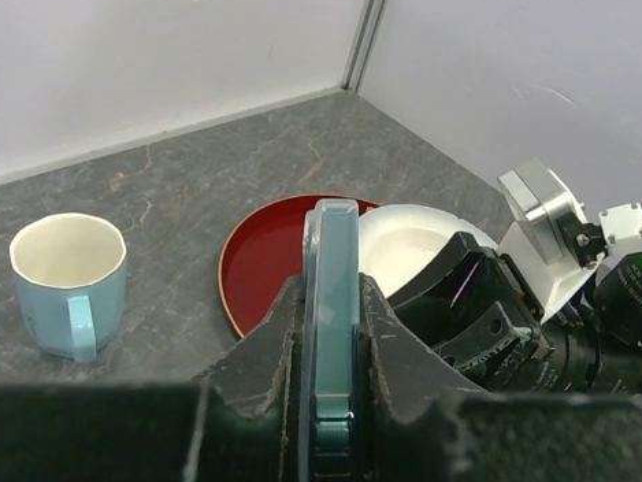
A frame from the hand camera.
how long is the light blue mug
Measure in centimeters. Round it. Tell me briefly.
Estimated 12 centimeters.
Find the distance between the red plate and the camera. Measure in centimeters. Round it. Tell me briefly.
Somewhere near 62 centimeters.
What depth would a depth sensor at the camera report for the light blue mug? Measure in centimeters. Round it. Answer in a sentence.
The camera is 45 centimeters from the light blue mug.
